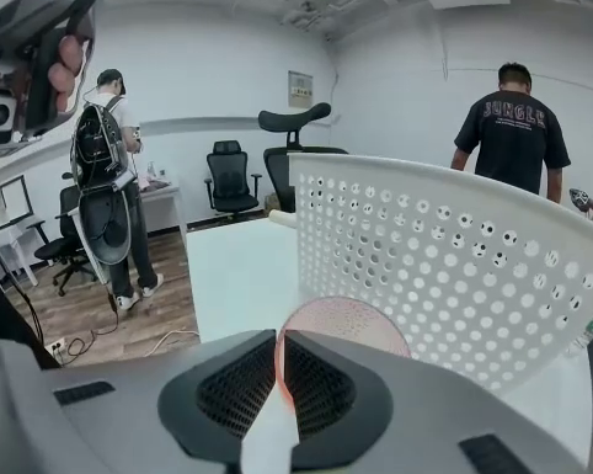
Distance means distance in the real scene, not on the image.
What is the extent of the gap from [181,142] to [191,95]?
0.606 m

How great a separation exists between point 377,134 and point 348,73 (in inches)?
47.22

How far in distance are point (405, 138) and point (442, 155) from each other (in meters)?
0.549

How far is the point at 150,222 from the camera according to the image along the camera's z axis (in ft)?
6.926

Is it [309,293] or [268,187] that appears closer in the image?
[309,293]

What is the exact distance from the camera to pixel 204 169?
227.9 centimetres

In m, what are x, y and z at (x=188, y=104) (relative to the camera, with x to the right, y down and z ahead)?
(-1.293, -1.648, 1.777)

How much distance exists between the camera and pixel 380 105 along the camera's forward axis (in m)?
2.268

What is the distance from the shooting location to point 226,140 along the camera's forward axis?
7.075ft

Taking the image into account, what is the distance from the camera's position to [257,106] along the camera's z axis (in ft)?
7.428

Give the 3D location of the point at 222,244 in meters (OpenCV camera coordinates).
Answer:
(-0.196, 0.020, 0.465)

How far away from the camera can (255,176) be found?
2181 millimetres

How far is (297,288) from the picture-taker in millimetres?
331

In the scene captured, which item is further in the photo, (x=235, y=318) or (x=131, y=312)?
(x=131, y=312)

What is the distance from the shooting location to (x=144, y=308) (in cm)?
112.3

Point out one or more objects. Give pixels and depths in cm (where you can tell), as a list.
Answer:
- pink cup [353, 323]
- white table [242, 273]: 36.0 cm
- white basket [470, 261]

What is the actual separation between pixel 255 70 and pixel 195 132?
1207mm

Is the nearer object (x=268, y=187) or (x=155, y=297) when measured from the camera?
(x=155, y=297)
